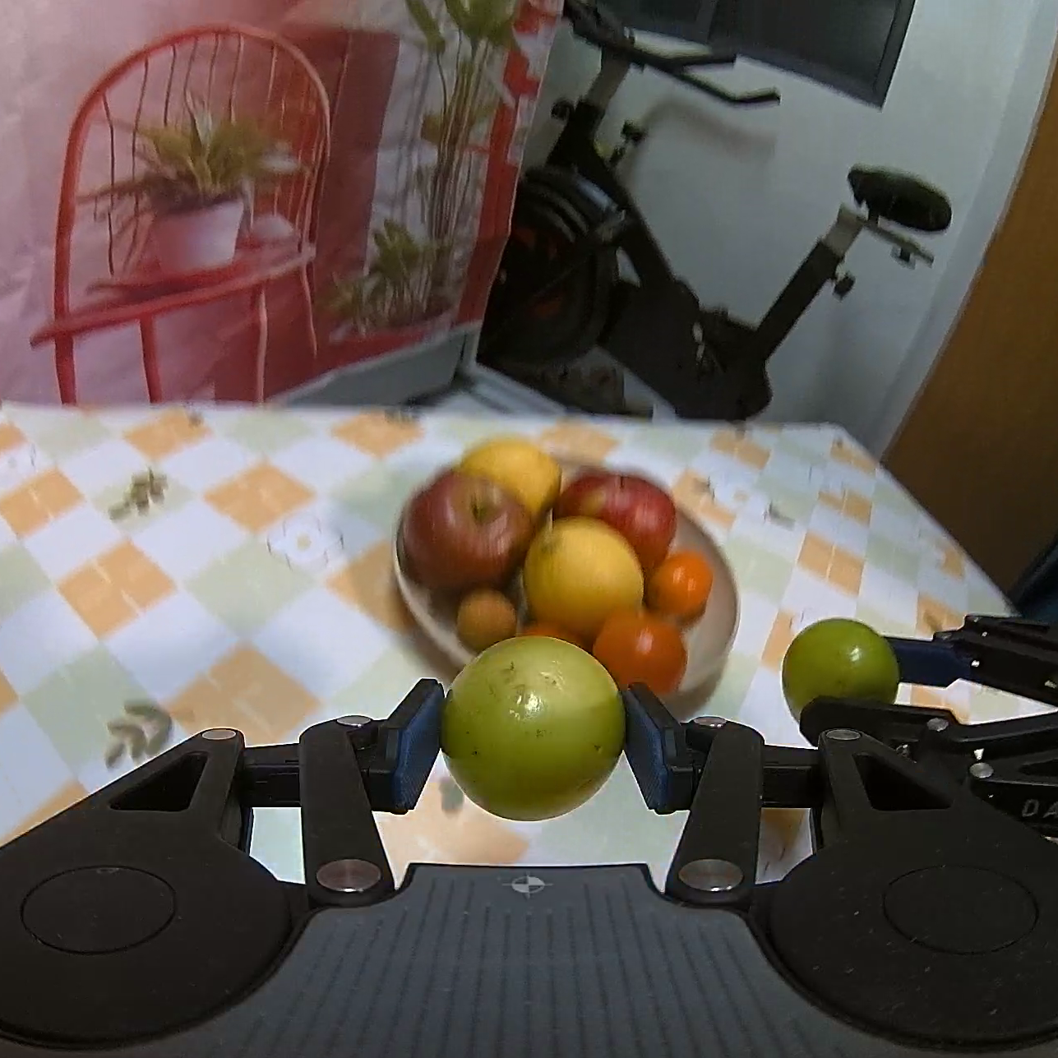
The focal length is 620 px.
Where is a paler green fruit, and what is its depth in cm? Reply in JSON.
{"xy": [534, 711], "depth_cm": 13.1}
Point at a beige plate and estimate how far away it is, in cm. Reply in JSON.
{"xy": [708, 640], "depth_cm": 32.2}
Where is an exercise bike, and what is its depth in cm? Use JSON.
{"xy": [562, 299], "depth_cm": 130.4}
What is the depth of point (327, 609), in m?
0.304
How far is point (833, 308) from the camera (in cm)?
123.4
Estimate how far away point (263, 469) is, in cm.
37.4
